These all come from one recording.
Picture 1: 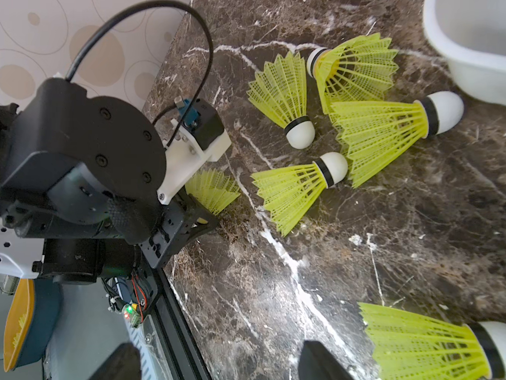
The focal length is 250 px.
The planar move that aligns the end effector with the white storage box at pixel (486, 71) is 13.7 cm to the right and 8.9 cm up.
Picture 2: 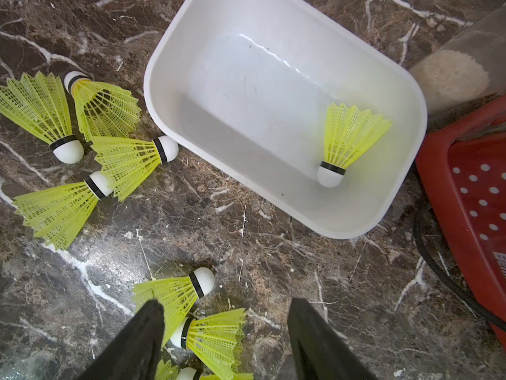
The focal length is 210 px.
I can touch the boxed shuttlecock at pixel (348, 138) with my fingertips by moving 12.4 cm to the right, 3.4 cm up and 15.6 cm forward.
